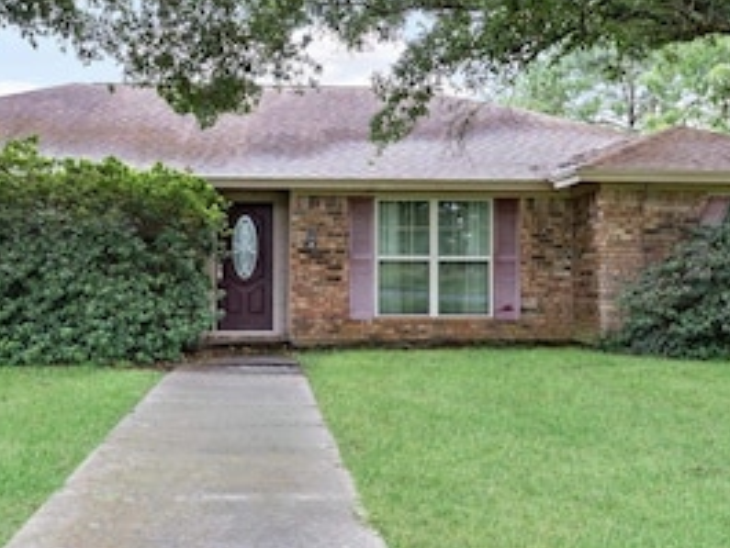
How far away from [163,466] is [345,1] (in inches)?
256

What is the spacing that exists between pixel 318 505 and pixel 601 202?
898 centimetres

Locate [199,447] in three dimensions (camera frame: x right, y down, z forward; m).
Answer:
(-1.08, 1.13, 6.18)

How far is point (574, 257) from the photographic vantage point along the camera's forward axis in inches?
542

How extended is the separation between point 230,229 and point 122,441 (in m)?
7.42

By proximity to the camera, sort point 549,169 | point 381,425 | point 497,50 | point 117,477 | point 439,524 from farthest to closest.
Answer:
1. point 549,169
2. point 497,50
3. point 381,425
4. point 117,477
5. point 439,524

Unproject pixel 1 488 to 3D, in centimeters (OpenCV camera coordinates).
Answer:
(-189, 112, 486)

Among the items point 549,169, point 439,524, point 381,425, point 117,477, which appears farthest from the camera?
point 549,169

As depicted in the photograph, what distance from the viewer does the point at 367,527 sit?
4371 millimetres

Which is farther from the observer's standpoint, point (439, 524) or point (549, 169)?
point (549, 169)

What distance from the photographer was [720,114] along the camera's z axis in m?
28.9

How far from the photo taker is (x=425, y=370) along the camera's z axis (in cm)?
1034

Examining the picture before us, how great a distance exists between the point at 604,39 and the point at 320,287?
16.3ft

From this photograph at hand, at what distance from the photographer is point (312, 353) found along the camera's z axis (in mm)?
12320

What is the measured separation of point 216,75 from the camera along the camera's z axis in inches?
425

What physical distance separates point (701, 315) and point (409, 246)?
3879mm

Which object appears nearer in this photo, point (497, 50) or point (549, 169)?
point (497, 50)

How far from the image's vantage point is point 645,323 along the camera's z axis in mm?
12342

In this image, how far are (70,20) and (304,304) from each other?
4926 mm

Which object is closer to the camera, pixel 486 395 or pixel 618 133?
pixel 486 395

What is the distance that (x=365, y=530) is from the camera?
432cm

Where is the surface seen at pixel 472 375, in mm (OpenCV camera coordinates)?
(1074, 1044, 9906)

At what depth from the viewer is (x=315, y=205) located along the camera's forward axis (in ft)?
43.5
